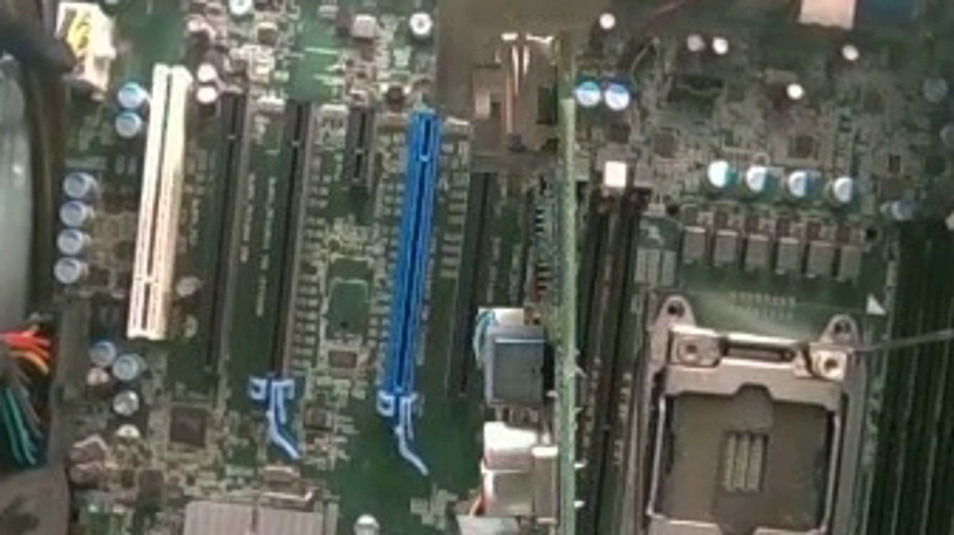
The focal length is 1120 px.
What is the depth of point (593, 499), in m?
0.366
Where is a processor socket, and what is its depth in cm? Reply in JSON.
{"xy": [743, 459], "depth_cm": 36.7}
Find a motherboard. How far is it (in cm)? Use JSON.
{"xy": [307, 267], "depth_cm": 36.3}
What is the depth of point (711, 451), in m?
0.366
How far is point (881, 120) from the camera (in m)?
0.366
